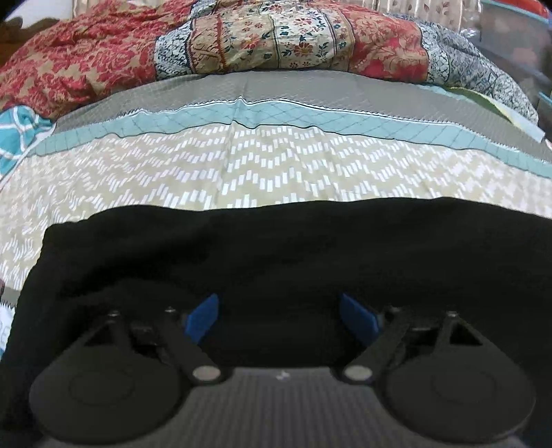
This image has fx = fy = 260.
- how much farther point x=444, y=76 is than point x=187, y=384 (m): 0.403
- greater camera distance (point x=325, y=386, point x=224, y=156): point x=224, y=156
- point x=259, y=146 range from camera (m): 0.255
